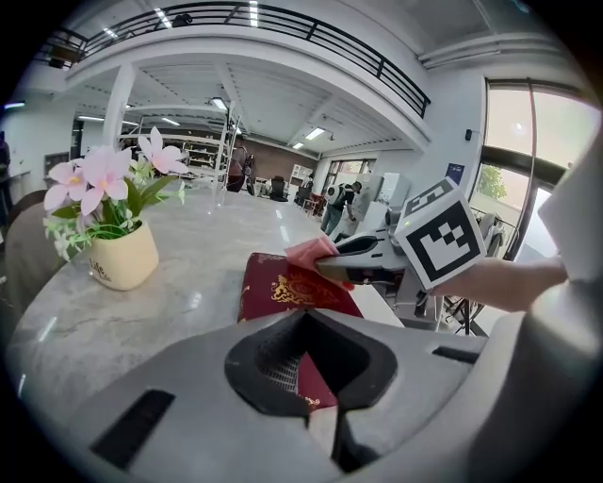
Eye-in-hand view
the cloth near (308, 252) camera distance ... 21 cm.
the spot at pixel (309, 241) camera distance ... 21 cm.
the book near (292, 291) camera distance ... 19 cm.
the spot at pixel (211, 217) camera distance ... 42 cm.
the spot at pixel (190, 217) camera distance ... 37 cm.
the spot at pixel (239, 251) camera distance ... 31 cm.
